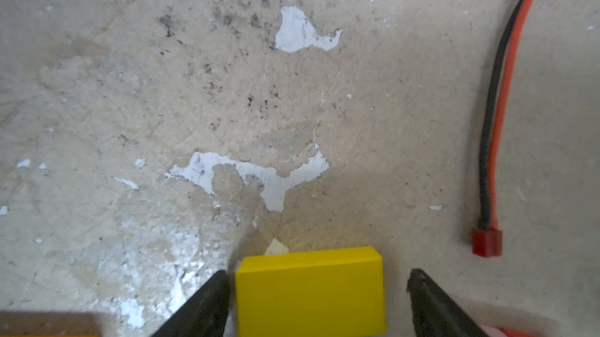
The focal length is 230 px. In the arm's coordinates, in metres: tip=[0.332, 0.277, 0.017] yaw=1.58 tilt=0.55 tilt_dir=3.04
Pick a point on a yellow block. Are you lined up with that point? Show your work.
Yellow block: pixel (309, 297)
Where the gripper would land: (316, 284)
Gap right in the image ≈ -0.003 m
Gap up in the image ≈ -0.001 m
Image right, in the arm's axes = (cos(yaw), sin(yaw)) = (cos(1.58), sin(1.58)) = (-0.009, 1.000)
Image up, in the arm's axes = (-sin(yaw), cos(yaw)) = (-1.000, -0.009)
Move = gap right × image right + gap up × image up = -0.003 × (-0.009, 1.000) + (-0.001) × (-1.000, -0.009) = (0.001, -0.003) m
Target = tip + move = (0.332, 0.277) + (0.001, -0.003) = (0.333, 0.274) m
Distance to move = √(0.001² + (-0.003)²) = 0.003 m
Lined up (within 0.02 m)? 0.003 < 0.02, so yes
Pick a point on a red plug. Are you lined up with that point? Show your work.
Red plug: pixel (486, 239)
Where the gripper would land: (316, 284)
Gap right in the image ≈ 0.075 m
Gap up in the image ≈ 0.016 m
Image right, in the arm's axes = (cos(yaw), sin(yaw)) = (cos(1.58), sin(1.58)) = (-0.009, 1.000)
Image up, in the arm's axes = (-sin(yaw), cos(yaw)) = (-1.000, -0.009)
Move = gap right × image right + gap up × image up = 0.075 × (-0.009, 1.000) + 0.016 × (-1.000, -0.009) = (-0.017, 0.075) m
Target = tip + move = (0.332, 0.277) + (-0.017, 0.075) = (0.315, 0.352) m
Distance to move = √((-0.017)² + 0.075²) = 0.077 m
Lined up (within 0.02 m)? 0.077 ≥ 0.02, so no
